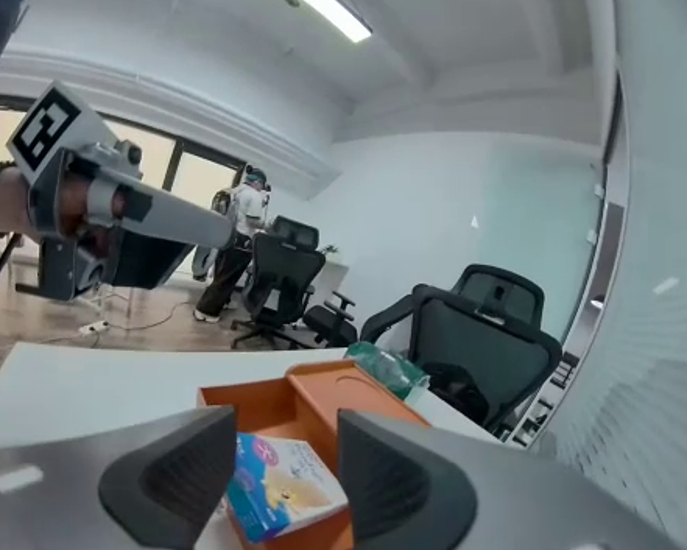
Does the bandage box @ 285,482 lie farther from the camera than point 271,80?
No
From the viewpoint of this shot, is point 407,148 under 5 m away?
Yes
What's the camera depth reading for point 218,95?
~2.17 m
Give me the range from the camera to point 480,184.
~1.96 m
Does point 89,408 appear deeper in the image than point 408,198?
No
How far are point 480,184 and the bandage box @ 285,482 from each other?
~2.41 m
